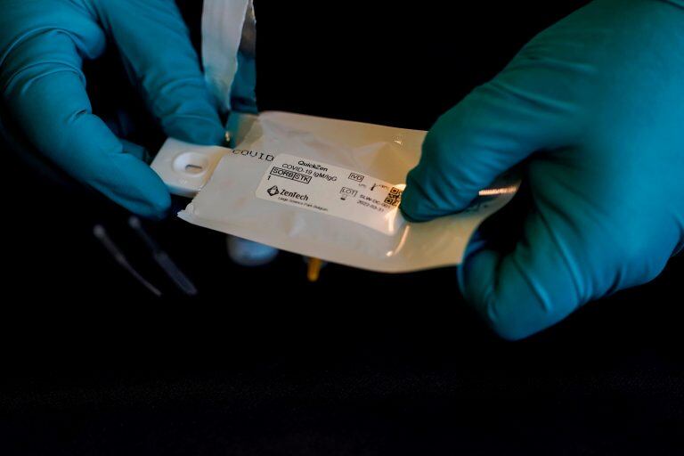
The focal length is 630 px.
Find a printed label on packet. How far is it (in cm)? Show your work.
Location: (332, 192)
Opposite edges: (264, 175), (398, 210)
Apparent size = √((398 − 264)² + (210 − 175)²) = 138 px
Actual size ≈ 4.7 cm
Depth = focal length × actual size / apparent size = 630 × 4.7 / 138 = 21.5 cm
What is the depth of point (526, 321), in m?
0.192
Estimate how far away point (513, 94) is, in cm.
19.0
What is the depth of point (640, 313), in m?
0.241
